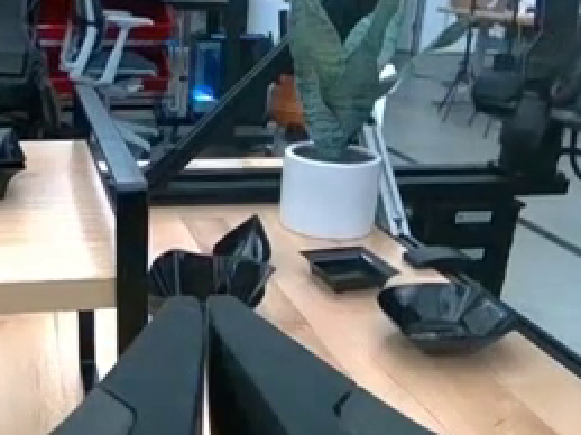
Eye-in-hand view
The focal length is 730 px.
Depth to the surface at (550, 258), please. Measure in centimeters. 311.1cm
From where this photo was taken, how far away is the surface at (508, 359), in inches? 21.1in
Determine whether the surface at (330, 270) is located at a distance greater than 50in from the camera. no
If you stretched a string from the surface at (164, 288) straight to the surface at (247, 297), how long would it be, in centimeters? 6.1cm
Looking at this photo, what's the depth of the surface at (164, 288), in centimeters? 52.2cm
